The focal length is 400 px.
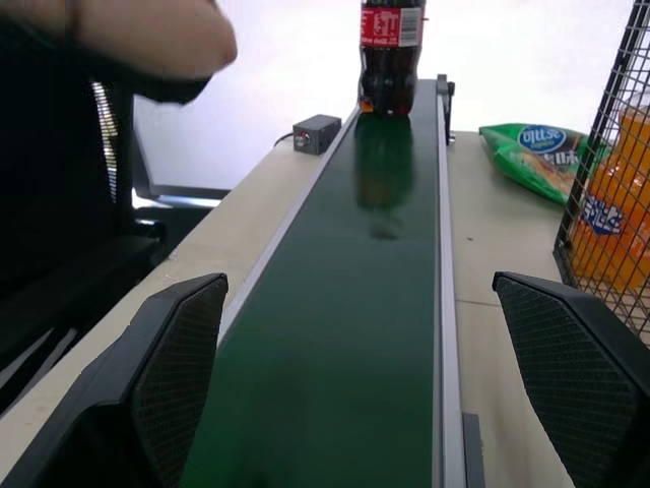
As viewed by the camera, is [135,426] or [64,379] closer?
[135,426]

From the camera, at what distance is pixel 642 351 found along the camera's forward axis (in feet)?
0.21

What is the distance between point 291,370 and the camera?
5.59 inches

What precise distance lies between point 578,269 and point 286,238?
0.21m

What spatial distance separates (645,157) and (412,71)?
0.727 ft

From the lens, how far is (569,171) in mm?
429

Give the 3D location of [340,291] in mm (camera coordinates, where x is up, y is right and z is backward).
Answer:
(-20, 7, -178)

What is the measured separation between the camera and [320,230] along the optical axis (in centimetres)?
22.3

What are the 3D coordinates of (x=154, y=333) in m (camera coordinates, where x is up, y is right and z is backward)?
(-0.015, -0.028, -0.067)

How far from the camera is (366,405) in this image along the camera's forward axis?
0.429ft

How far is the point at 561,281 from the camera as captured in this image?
0.29m

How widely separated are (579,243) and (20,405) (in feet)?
1.19

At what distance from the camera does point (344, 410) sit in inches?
5.09

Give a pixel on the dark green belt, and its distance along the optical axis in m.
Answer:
(346, 337), 0.156 m

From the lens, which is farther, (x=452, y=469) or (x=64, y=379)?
(x=64, y=379)

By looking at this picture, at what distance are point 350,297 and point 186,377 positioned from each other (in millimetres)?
107

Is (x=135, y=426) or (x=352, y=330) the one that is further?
(x=352, y=330)

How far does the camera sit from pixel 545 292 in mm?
82
